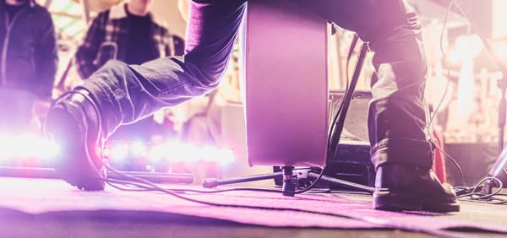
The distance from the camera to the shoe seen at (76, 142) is 181.7 centimetres.
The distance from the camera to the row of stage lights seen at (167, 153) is 320.4 centimetres.
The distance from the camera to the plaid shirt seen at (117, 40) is 340.5 centimetres.
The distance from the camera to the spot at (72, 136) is 181.4 centimetres.
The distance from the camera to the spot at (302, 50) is 207.0 centimetres.
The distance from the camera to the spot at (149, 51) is 344.6 centimetres.
